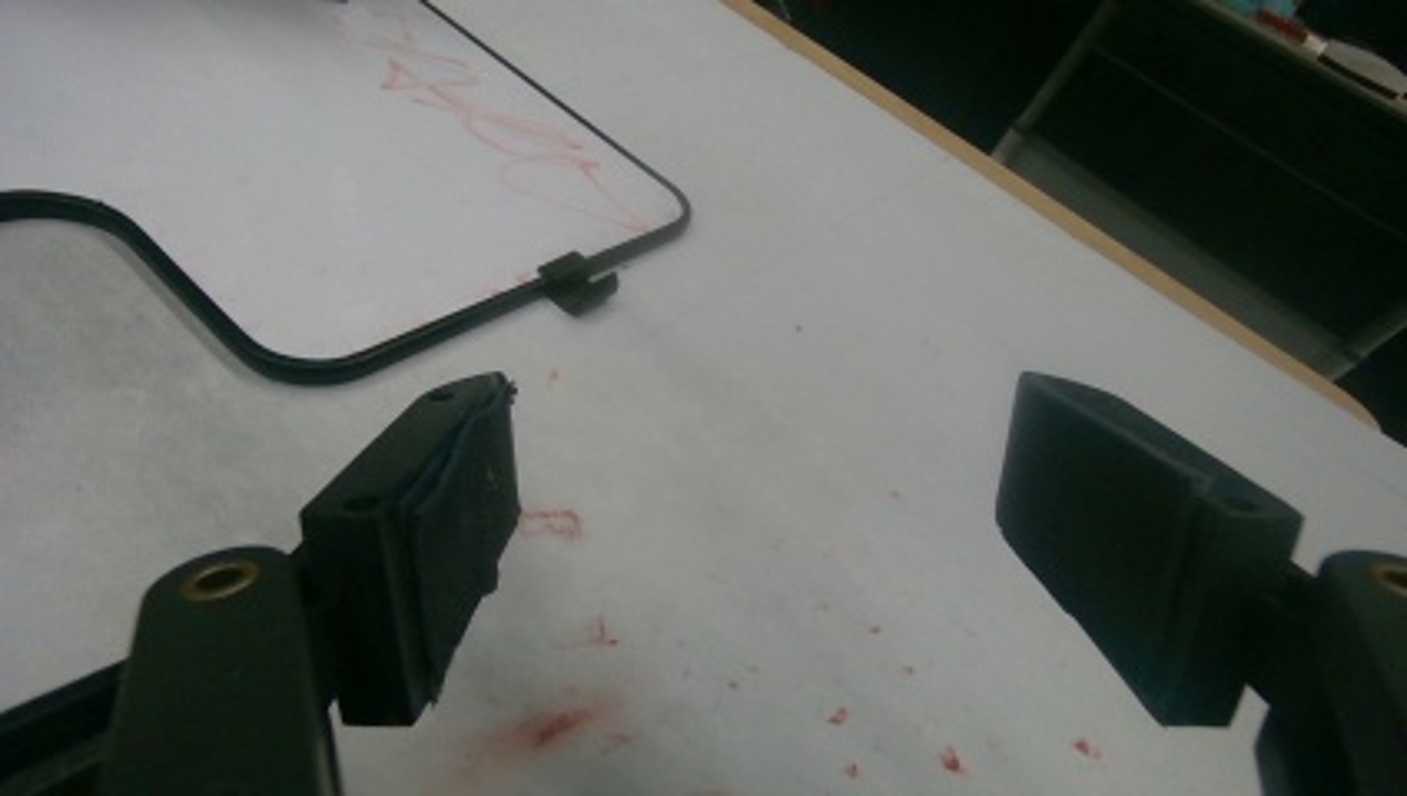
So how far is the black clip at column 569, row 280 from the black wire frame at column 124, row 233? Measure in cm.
10.9 centimeters
